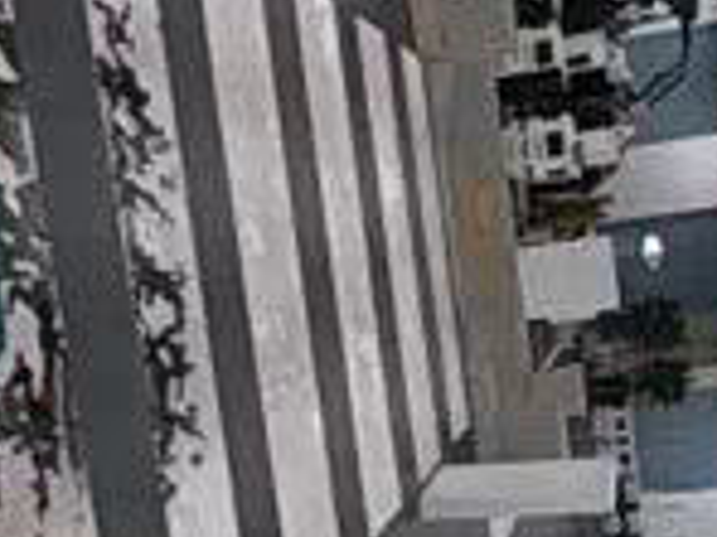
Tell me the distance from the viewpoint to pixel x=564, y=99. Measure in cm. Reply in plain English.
I'd estimate 914 centimeters.
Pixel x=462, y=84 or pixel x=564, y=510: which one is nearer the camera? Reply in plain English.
Pretty sure it's pixel x=564, y=510.
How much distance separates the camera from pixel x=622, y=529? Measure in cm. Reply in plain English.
1368 centimeters from the camera.
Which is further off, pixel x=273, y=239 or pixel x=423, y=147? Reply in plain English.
pixel x=423, y=147
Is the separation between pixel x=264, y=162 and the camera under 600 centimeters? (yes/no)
yes
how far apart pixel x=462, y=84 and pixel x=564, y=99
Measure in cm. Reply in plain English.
Looks like 205 centimeters.
